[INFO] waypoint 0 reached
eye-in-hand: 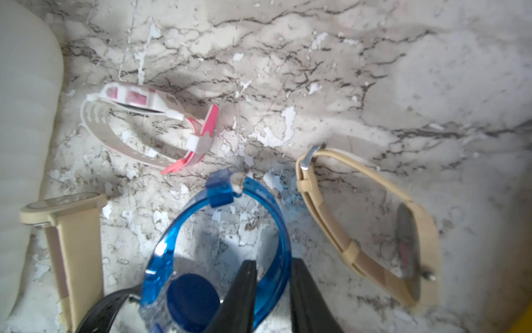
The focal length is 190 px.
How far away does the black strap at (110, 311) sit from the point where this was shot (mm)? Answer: 113
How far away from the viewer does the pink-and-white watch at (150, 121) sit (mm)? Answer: 124
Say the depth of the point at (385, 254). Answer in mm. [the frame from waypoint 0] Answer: 97
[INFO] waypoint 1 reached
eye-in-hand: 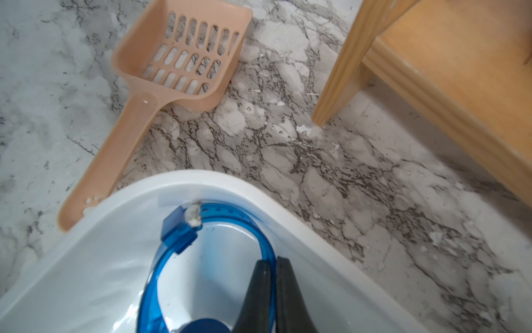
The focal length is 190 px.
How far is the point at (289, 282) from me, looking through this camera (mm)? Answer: 76
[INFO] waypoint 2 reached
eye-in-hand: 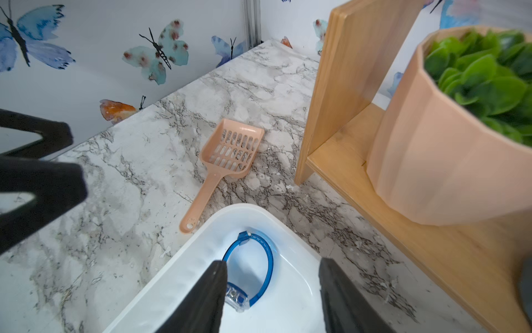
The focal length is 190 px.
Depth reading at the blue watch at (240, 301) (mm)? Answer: 191
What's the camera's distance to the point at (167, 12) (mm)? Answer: 380
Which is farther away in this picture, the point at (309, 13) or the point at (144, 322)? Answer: point at (309, 13)
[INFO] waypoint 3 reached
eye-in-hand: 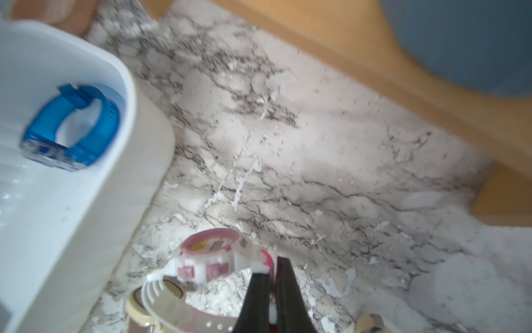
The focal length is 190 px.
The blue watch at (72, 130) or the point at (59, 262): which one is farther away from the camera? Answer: blue watch at (72, 130)
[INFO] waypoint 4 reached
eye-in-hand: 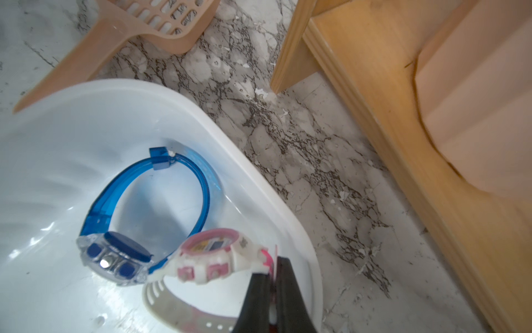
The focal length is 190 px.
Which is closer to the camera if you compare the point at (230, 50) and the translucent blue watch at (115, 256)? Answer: translucent blue watch at (115, 256)
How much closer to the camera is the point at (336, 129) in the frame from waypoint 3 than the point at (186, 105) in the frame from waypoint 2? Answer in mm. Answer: 227
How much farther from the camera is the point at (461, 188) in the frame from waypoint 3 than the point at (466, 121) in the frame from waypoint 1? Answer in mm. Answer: 66
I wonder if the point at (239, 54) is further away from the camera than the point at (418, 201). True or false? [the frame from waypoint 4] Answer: True
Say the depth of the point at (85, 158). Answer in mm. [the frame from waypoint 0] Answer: 132
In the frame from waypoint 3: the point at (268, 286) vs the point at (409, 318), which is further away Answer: point at (409, 318)
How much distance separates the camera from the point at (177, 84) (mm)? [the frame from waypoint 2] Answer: 474
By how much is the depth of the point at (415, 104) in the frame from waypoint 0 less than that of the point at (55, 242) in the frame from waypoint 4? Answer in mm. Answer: 23
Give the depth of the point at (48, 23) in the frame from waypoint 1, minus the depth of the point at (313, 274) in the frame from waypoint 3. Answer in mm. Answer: 27
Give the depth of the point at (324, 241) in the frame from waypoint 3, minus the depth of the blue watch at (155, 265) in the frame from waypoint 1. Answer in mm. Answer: 34
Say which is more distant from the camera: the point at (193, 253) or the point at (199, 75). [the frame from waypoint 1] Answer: point at (199, 75)
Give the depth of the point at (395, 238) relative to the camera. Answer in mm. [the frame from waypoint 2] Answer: 188
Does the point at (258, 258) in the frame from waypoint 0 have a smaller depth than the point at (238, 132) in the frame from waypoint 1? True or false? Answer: True
